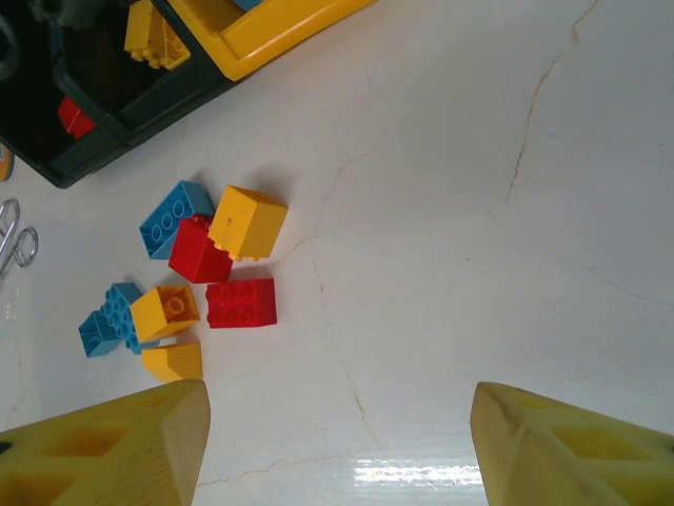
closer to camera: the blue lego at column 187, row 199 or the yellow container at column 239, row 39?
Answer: The yellow container, it seems.
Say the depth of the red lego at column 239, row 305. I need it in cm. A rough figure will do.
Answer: About 28 cm from the camera.
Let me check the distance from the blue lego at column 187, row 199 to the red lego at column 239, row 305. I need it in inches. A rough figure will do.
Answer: Somewhere around 4 in.
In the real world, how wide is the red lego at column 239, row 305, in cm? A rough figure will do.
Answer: Somewhere near 3 cm.
